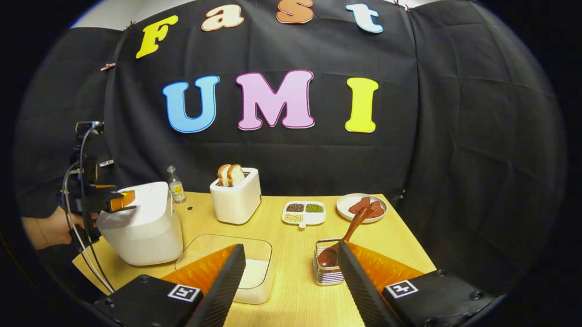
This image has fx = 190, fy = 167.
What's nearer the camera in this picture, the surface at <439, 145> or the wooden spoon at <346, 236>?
the wooden spoon at <346, 236>

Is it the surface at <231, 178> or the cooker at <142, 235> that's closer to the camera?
the cooker at <142, 235>

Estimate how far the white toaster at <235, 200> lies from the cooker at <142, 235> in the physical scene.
13.2 in

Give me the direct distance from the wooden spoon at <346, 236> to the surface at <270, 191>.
23.3 in

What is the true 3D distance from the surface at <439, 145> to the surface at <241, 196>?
36.6 in

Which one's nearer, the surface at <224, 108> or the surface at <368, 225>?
the surface at <368, 225>

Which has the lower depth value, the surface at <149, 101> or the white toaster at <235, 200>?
the white toaster at <235, 200>

